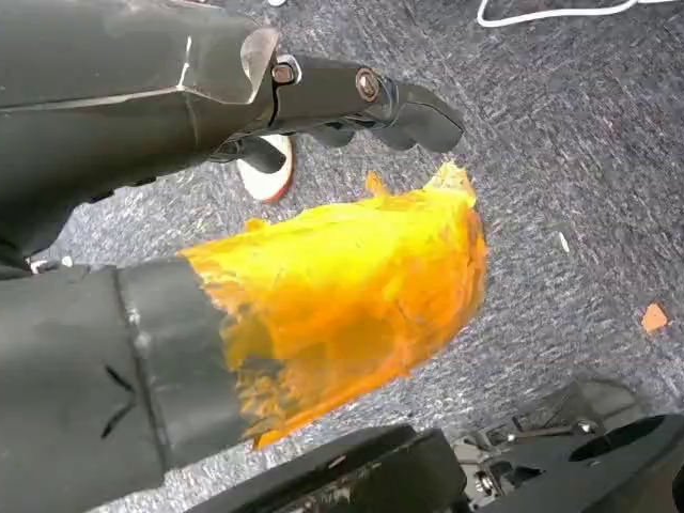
[request] Give the depth of pixel (586, 276) relative to the camera.
[reply] 57.9 cm
[request] I'd like to know the distance between pixel (165, 228) and pixel (571, 138).
[reply] 75.6 cm
[request] Which one is more distant from the lens: pixel (165, 228) or pixel (641, 409)?
[reply] Pixel (165, 228)
[request] For this image, determine the depth of pixel (571, 138).
[reply] 60.5 cm
[request] At what distance from the camera does pixel (605, 244) appear?
[reply] 57.2 cm
[request] Estimate the distance from the camera to pixel (537, 58).
[reply] 63.7 cm
[request] Depth of pixel (501, 167) from the viewer?
[reply] 64.4 cm
